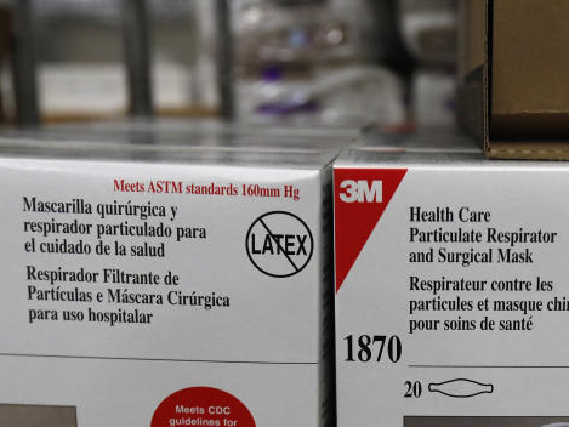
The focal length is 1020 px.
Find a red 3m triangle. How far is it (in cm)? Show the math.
Pixel: (359, 210)
Edges: (336, 290), (374, 169)
Apparent size = √((374 - 336)² + (290 - 169)²) = 127 px
Real size ≈ 4.6 cm
Depth = focal length × real size / apparent size = 1020 × 4.6 / 127 = 36.9 cm
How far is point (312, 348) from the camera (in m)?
0.381
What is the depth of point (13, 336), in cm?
38.5
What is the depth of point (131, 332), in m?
0.383
